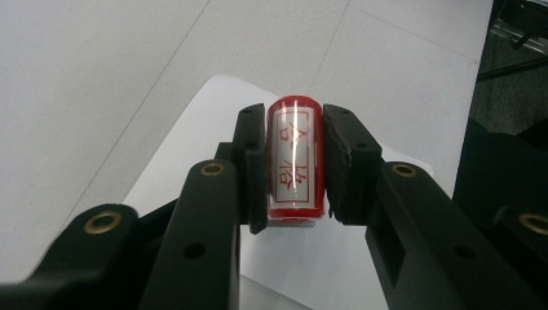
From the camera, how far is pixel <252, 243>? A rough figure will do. 6 inches, roughly.
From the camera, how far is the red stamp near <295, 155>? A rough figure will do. 4 inches, roughly.
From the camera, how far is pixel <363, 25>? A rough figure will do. 8 inches, roughly.
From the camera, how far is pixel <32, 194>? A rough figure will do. 6 inches, roughly.
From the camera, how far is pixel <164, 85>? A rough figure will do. 7 inches, roughly.
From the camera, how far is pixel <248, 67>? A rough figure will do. 7 inches, roughly.
